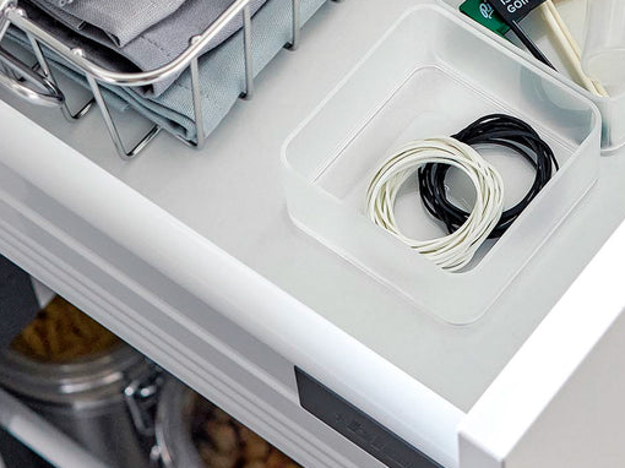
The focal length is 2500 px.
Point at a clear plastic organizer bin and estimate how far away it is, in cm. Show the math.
Position in the image: (417, 108)
Endpoints: (292, 216), (583, 96)
Size in the image = √((583 − 292)² + (216 − 96)²) = 315 px
Physical size ≈ 10.9 cm
Depth = focal length × physical size ÷ size in the image = 2500 × 10.9 ÷ 315 = 86.5 cm
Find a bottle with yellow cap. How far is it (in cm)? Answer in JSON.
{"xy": [619, 9], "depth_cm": 87.5}
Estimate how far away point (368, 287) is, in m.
0.829
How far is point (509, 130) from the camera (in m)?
0.863
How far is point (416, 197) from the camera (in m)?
0.861
